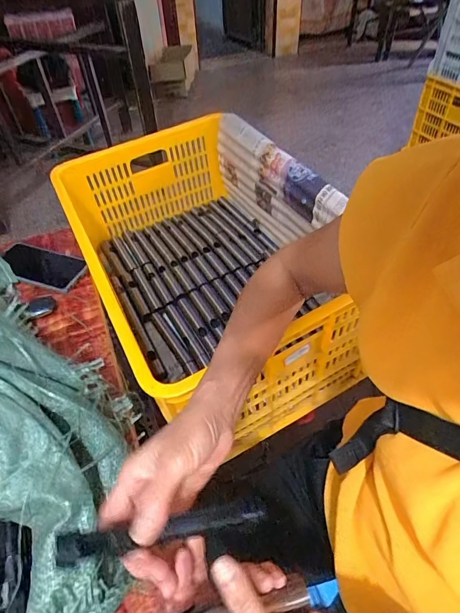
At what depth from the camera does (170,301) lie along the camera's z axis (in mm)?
757

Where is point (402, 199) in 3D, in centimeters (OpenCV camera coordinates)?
(11.5, -7.2, 25.2)

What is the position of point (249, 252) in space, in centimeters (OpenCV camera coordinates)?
(4.3, -11.9, 82.7)

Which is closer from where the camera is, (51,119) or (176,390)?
(176,390)

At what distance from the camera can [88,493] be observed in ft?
1.124

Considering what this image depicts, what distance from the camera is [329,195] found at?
61.9 centimetres

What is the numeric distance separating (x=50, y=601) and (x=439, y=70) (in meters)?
1.691

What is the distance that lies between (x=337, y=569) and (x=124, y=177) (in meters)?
0.795

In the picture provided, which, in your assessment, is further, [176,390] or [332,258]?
[176,390]

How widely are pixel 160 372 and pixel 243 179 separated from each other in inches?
18.35

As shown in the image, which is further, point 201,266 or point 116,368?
point 201,266

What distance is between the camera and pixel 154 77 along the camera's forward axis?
2.353m

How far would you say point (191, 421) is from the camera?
11.51 inches

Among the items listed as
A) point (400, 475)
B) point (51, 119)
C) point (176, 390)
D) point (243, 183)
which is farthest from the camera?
point (51, 119)

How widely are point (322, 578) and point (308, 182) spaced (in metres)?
0.599

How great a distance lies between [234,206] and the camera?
37.66 inches

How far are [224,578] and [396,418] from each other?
17.2 centimetres

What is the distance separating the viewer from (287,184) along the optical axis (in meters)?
0.687

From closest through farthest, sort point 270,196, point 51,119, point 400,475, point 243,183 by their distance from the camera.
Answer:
point 400,475
point 270,196
point 243,183
point 51,119

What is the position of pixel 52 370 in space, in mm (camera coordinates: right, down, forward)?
(-193, 69, 410)

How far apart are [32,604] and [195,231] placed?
0.735 meters

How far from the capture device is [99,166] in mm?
780

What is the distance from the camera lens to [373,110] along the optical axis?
250.3cm
